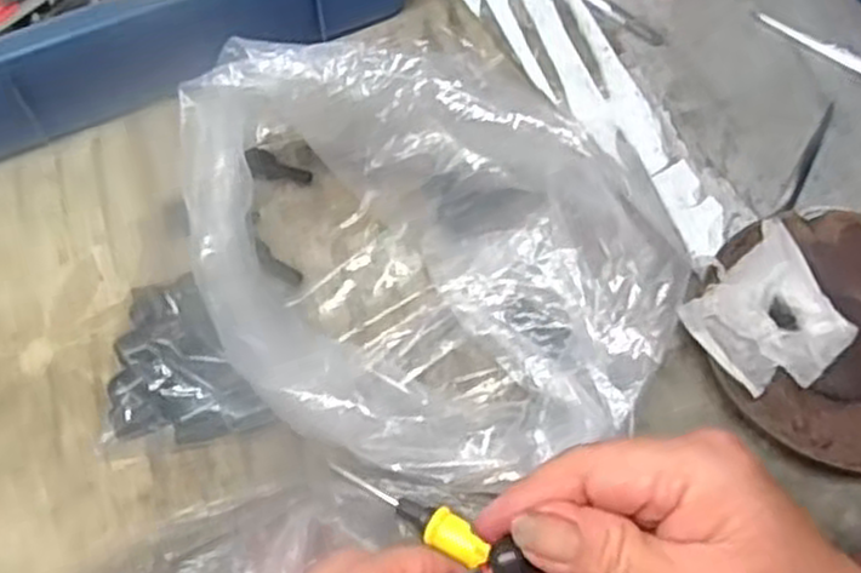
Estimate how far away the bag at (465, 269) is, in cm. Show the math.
Endpoints: (190, 266), (691, 266)
Real size ≈ 19.9 cm
Size in pixels = 691 − 190 = 501 px
Focal length ≈ 920 px
Distance = focal length × real size ÷ size in pixels = 920 × 19.9 ÷ 501 = 36.5 cm
